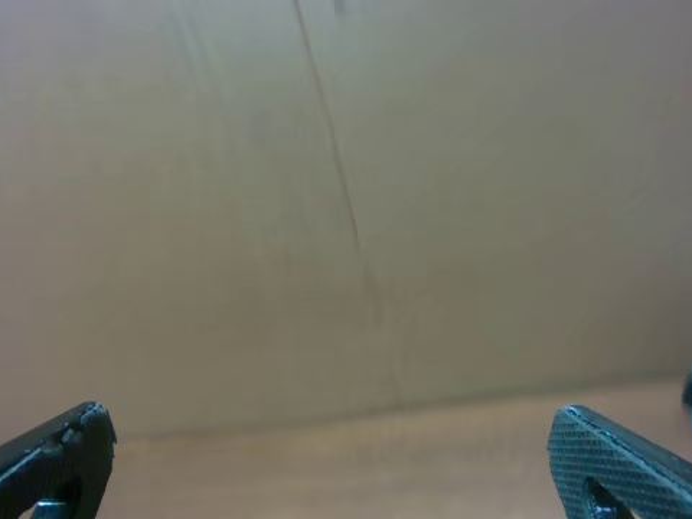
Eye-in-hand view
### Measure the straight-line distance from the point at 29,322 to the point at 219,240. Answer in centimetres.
roughly 40.1 cm

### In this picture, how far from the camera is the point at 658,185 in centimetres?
roughly 54.0 cm

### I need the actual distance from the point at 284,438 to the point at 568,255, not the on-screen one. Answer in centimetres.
roughly 45.9 cm

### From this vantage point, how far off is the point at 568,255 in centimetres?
roughly 57.8 cm

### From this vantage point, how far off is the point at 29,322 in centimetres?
roughly 76.9 cm

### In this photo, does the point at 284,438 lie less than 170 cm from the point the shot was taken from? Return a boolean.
true

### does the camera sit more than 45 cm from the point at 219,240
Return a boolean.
true

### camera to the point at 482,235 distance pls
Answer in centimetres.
roughly 58.8 cm

